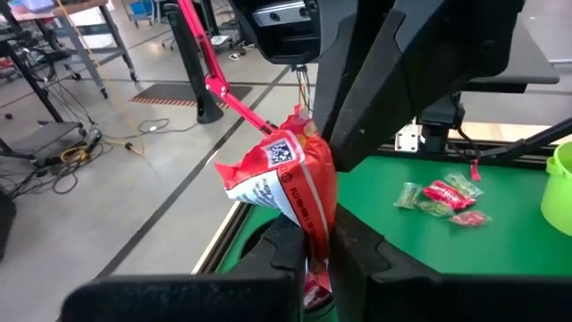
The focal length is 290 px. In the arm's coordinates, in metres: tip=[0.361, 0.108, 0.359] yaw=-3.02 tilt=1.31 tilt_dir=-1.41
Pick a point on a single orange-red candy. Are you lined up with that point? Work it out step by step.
Single orange-red candy: at (288, 182)
Going straight down, the gripper lands at: (315, 214)
Error right in the picture: about -0.006 m
Error up in the picture: about -0.017 m, after correcting for the viewing angle (in raw pixels, the point is above the landing spot)
Picture right, in the arm's axes = (cos(yaw), sin(yaw)) = (cos(-3.02), sin(-3.02)) = (-0.993, -0.121)
Picture up, in the arm's axes = (-sin(yaw), cos(yaw)) = (0.121, -0.993)
Move = error right * picture right + error up * picture up = -0.006 * (-0.993, -0.121) + (-0.017) * (0.121, -0.993) = (0.004, 0.018) m
New position = tip + move = (0.361, 0.108) + (0.004, 0.018) = (0.365, 0.126) m
Length of the move = sqrt(0.004^2 + 0.018^2) = 0.018 m
Lined up (within 0.02 m)? 0.018 < 0.02, so yes
